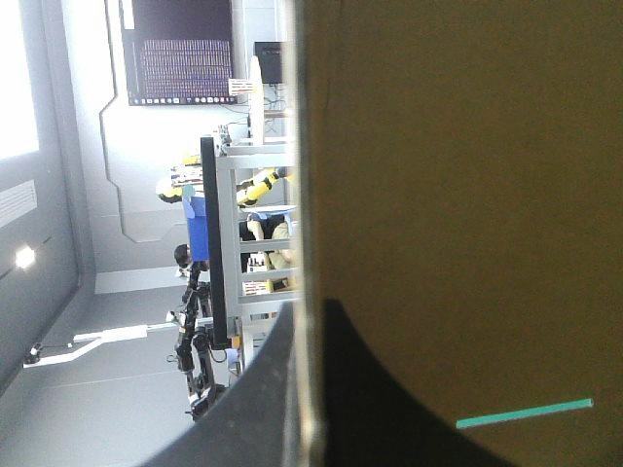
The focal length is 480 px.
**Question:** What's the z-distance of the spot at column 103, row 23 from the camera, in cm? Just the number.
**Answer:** 371.6

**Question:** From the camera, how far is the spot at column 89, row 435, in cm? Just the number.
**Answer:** 285.5

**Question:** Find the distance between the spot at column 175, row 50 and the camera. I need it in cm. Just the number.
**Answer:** 386.9

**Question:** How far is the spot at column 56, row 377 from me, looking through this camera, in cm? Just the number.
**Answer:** 329.0

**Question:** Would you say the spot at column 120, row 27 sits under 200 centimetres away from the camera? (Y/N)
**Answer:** N.

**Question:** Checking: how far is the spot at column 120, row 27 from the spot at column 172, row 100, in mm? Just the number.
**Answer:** 648

